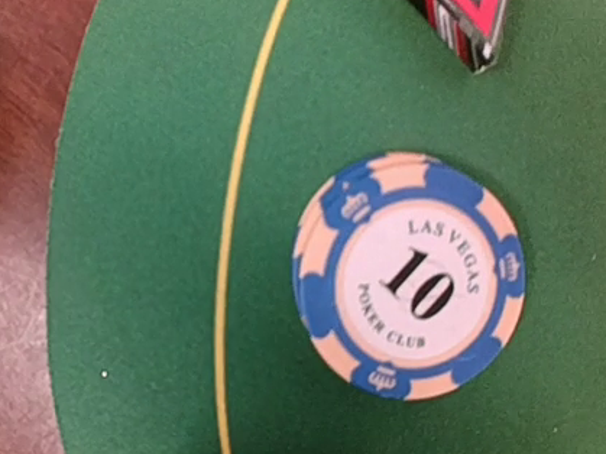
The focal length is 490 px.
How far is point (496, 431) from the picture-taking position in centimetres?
9.1

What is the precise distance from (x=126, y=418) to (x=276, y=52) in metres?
0.077

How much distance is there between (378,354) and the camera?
79mm

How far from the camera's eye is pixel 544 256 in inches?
3.55

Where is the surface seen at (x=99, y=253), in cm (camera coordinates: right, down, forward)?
(-3.8, 0.5, 8.7)

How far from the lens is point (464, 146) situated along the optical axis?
0.089 m

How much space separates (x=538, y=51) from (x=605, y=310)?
0.055 meters

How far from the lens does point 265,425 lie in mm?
89

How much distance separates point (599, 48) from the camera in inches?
3.53

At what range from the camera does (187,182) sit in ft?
0.287

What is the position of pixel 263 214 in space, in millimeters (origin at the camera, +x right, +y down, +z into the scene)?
(-7, -2, 88)

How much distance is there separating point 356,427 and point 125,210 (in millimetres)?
61

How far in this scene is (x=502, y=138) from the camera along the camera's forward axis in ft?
0.293

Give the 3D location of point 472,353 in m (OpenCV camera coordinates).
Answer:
(0.030, 0.021, 0.080)

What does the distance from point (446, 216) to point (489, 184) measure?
17mm

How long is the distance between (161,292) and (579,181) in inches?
3.39

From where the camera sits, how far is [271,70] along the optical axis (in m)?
0.087
